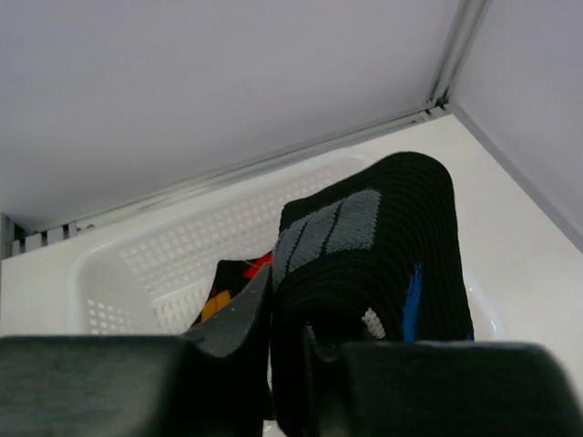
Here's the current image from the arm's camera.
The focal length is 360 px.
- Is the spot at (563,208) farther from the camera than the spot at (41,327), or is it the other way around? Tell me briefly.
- The spot at (563,208) is the farther one.
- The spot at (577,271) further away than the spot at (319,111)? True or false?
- false
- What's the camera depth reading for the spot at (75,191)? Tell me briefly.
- Roughly 0.519 m from the viewpoint.
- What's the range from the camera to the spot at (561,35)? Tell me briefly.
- That's 0.417 m.
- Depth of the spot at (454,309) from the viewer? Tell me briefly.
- 0.116 m or so.
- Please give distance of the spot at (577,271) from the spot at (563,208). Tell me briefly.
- ~0.097 m
